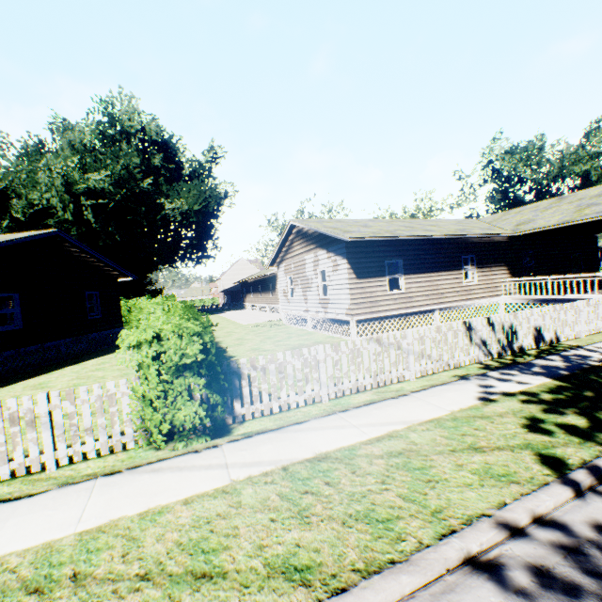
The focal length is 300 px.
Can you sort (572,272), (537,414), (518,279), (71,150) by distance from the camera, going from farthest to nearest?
1. (71,150)
2. (572,272)
3. (518,279)
4. (537,414)

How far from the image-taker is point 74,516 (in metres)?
3.65

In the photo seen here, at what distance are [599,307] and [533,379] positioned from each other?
7051mm

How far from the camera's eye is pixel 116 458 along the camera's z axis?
515 cm

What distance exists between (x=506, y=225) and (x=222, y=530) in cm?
2088

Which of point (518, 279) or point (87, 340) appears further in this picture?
point (87, 340)

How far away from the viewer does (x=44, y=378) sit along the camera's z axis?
11867 mm

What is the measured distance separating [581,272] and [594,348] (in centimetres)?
1599

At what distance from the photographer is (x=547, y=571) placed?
2.59 metres

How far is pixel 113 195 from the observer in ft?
103

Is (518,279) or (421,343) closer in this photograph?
(421,343)

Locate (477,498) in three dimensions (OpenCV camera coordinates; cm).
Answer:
(196, 219, 335)

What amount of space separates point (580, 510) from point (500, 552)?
1188mm

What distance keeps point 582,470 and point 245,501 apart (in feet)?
13.4

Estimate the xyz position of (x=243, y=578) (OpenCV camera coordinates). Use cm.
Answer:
(-51, 245, 266)

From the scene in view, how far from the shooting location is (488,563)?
2707mm

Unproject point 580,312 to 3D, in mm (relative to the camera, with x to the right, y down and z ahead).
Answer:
(9675, 406, 10406)

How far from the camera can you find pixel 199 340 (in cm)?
560

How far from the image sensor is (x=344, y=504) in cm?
344

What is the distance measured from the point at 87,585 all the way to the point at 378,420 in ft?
14.2

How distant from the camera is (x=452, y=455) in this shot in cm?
417

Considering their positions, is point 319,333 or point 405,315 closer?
point 405,315

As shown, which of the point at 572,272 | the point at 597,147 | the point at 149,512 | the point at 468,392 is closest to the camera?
the point at 149,512
